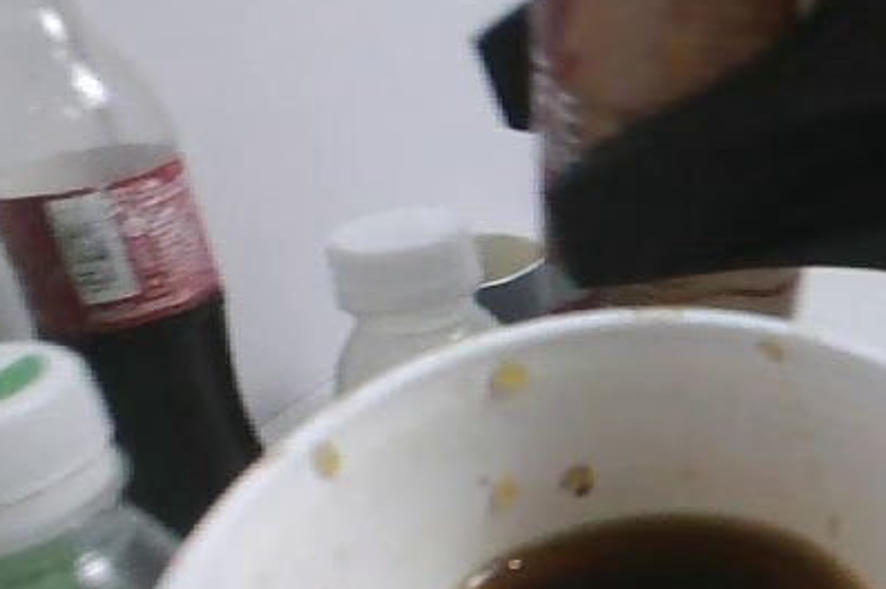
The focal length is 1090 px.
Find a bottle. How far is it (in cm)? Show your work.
Position in the image: (72, 152)
Opposite edges: (14, 263), (191, 196)
Span in the image = sqrt((191 - 14)^2 + (263 - 196)^2) = 189 px
True span ≈ 5.6 cm
Distance from the camera = focal length * true span / span in the image = 1090 * 5.6 / 189 = 32.3 cm
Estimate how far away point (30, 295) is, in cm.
34.3
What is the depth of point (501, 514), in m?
0.103
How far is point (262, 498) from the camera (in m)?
0.083
